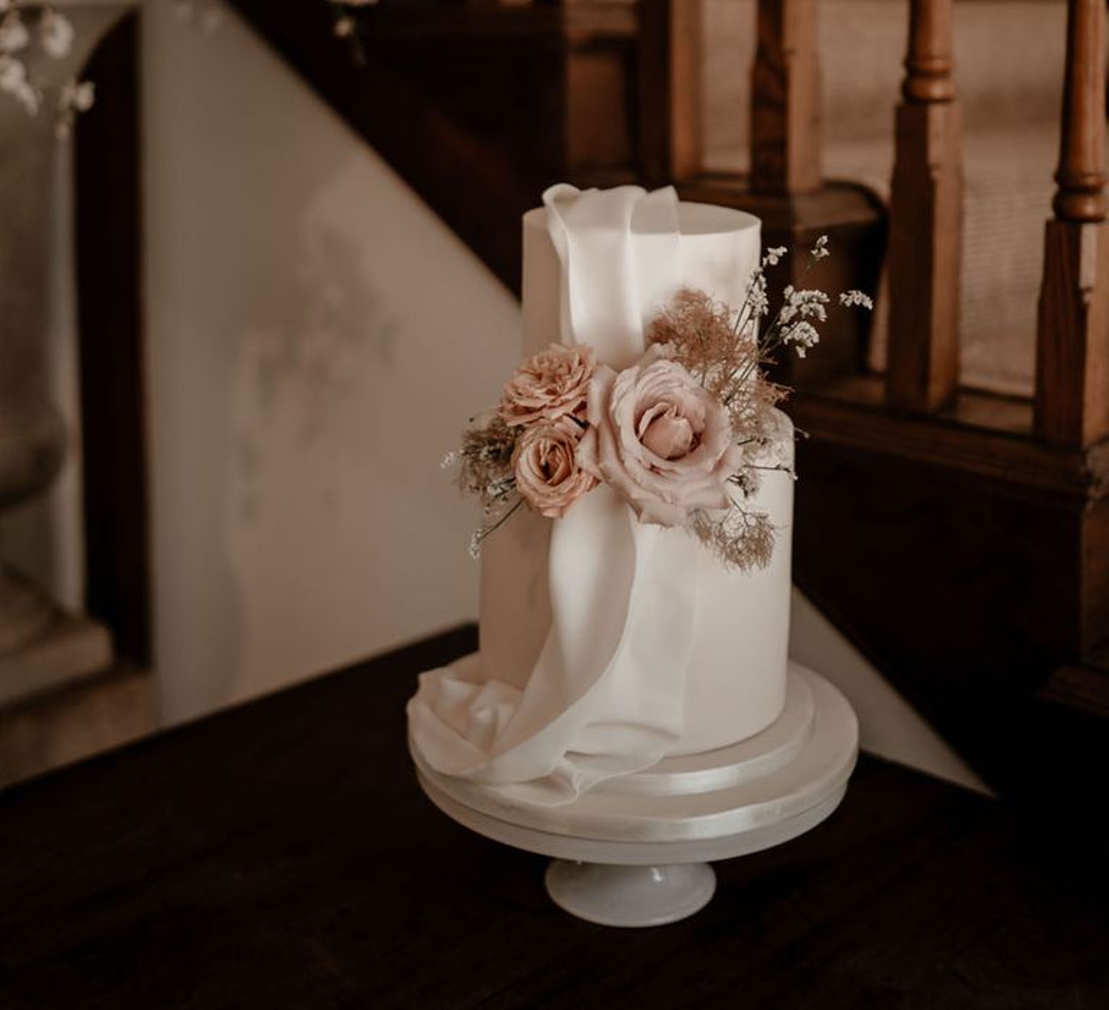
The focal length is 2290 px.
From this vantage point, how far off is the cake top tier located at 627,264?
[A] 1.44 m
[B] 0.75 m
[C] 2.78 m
A
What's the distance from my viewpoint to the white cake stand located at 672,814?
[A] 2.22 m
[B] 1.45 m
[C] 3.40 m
B
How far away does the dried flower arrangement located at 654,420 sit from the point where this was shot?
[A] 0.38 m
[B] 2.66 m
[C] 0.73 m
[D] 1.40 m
D
